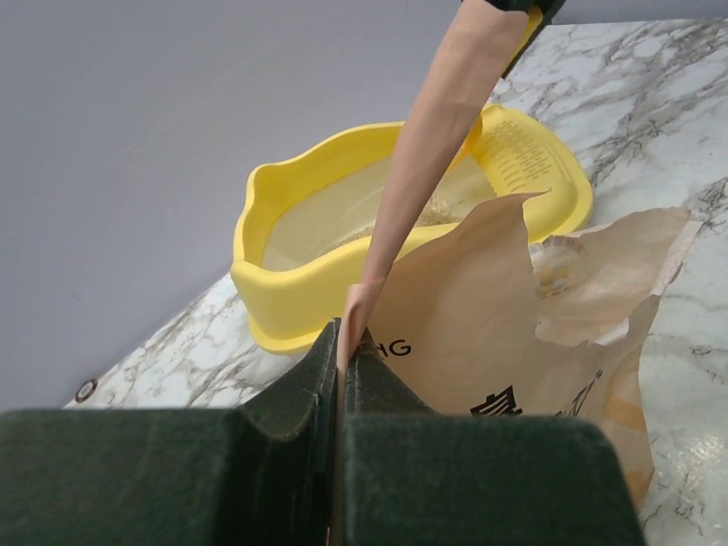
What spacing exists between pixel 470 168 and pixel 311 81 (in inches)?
13.35

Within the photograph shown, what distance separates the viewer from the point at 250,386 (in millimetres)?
532

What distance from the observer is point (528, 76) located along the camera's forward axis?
28.79 inches

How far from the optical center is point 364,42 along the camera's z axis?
709 mm

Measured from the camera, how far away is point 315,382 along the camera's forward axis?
95 millimetres

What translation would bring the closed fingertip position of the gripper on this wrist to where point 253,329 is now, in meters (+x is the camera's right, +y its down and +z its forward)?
(-0.108, 0.032, 0.297)

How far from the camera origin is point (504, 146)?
1.544ft

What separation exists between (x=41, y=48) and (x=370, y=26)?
0.449 m

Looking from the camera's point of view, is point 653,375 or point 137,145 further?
point 137,145

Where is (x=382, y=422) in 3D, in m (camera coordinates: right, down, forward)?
(0.001, 0.011, 0.034)

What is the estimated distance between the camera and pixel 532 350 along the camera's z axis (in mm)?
164

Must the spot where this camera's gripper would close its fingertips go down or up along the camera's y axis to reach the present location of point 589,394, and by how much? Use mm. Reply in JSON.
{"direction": "down", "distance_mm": 33}

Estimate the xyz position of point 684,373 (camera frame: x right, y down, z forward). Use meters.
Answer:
(0.237, 0.071, 0.330)

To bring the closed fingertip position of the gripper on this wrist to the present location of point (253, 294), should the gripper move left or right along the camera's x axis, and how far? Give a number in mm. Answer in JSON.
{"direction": "left", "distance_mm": 97}

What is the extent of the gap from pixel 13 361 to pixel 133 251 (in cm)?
23.1

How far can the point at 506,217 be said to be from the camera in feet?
0.453

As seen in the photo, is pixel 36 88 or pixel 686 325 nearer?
pixel 686 325

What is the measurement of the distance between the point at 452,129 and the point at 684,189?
46.1 centimetres

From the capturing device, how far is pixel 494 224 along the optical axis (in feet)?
0.453

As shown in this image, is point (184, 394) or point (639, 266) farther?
point (184, 394)

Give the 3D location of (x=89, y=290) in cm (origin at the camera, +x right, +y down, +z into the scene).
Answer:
(-41.1, 1.8, 65.3)

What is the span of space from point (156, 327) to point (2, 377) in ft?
0.700

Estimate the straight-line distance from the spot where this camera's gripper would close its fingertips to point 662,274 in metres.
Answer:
0.150

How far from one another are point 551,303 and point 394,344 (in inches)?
4.82

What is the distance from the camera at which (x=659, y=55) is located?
609 millimetres

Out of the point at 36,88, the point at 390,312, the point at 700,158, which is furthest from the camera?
the point at 36,88

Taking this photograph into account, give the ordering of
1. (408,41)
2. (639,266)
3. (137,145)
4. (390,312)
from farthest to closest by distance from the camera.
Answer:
(408,41) → (137,145) → (639,266) → (390,312)
